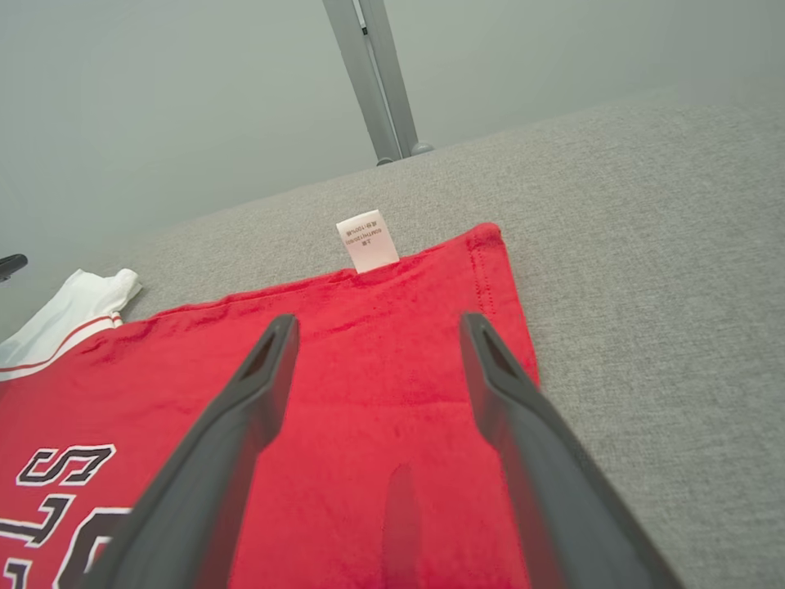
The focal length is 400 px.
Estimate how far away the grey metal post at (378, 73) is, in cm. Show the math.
Physical size: about 6.8 cm
Opposite edges: (351, 83), (399, 67)
Apparent size = sqrt((399 - 351)^2 + (83 - 67)^2) = 51 px
Depth = focal length * physical size / apparent size = 400 * 6.8 / 51 = 53.3 cm
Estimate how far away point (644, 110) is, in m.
0.290
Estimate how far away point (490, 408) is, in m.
0.085
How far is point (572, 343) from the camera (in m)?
0.173
